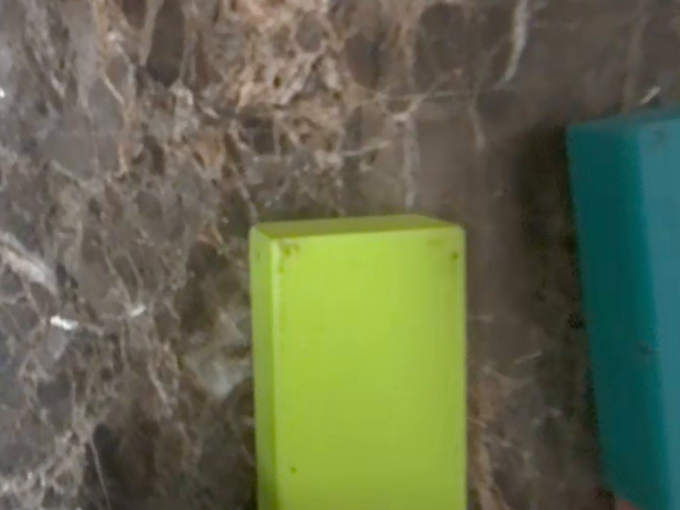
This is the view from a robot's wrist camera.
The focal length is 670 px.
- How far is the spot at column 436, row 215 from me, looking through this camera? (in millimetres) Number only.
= 129
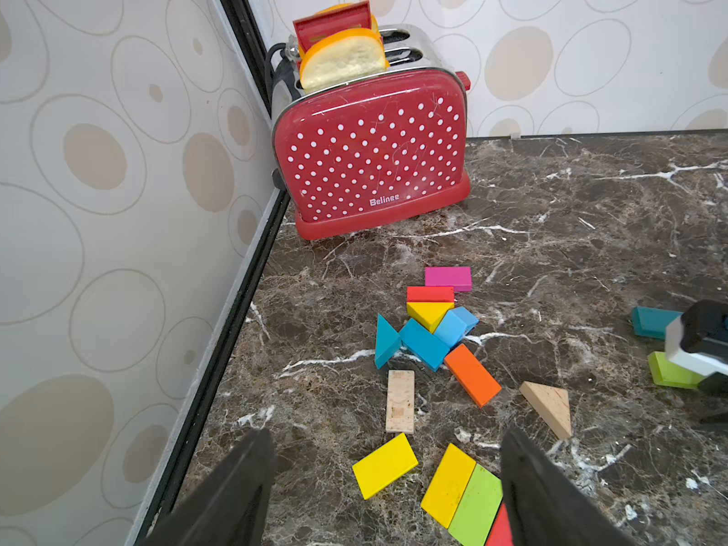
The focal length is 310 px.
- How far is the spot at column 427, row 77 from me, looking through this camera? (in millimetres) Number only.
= 340
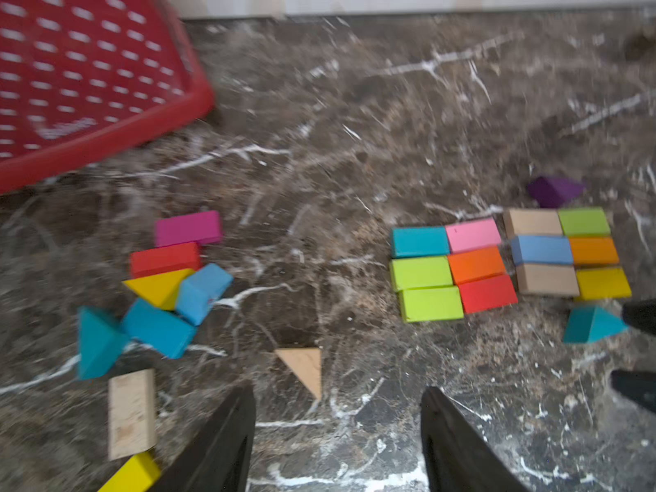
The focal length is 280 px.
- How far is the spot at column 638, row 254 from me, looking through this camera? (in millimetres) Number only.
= 324
